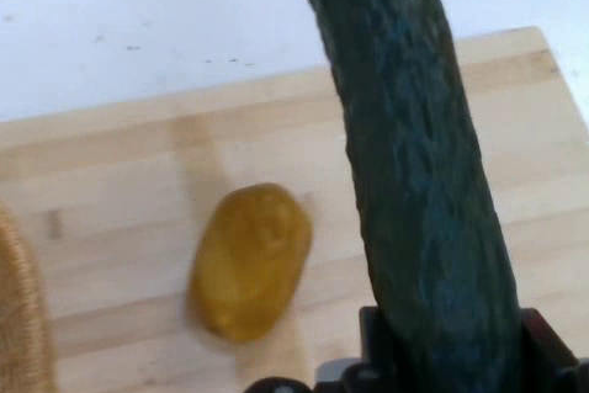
Jaw opening for the yellow-orange vegetable @ [255, 244]? 6 cm
how big is the yellow-orange vegetable @ [255, 244] lengthwise 9 cm
